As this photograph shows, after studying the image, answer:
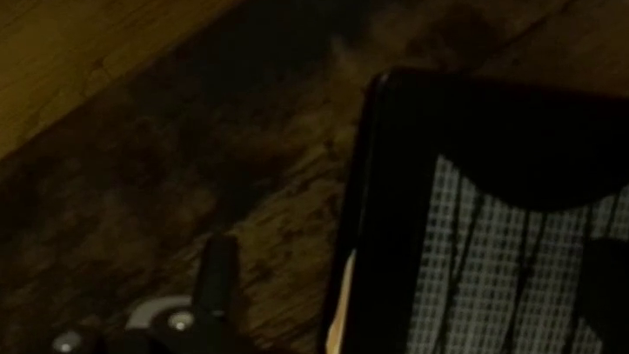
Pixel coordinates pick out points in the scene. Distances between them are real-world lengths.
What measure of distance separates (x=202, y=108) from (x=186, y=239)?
1.51 inches

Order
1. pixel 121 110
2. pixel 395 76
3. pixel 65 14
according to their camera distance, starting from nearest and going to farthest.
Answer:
pixel 395 76, pixel 121 110, pixel 65 14

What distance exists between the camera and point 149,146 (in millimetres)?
178

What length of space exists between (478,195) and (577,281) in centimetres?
3.6

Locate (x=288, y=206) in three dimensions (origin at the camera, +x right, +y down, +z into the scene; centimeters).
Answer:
(-0.8, 0.9, 18.4)

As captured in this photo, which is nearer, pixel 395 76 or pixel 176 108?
pixel 395 76

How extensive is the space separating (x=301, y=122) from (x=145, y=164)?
0.149ft

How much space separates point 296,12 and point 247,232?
0.207 ft

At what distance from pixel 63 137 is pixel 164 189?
3.1 cm

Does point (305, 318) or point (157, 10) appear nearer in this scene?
point (305, 318)

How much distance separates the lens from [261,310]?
0.190m

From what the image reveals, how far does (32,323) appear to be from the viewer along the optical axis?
0.184m

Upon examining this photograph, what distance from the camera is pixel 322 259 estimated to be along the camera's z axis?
188mm

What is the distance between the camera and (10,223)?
0.178m

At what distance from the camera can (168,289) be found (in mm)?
186

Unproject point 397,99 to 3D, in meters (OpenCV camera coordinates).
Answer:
(0.019, -0.018, 0.150)

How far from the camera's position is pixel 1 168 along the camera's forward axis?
17.5 centimetres

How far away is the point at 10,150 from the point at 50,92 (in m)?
0.804

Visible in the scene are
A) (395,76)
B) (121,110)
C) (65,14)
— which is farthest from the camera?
(65,14)

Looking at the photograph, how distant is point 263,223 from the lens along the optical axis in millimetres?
185

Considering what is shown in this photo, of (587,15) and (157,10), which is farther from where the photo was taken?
(157,10)

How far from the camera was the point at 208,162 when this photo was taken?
7.08 inches

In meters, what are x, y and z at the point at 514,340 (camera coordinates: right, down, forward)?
(0.052, 0.043, 0.167)
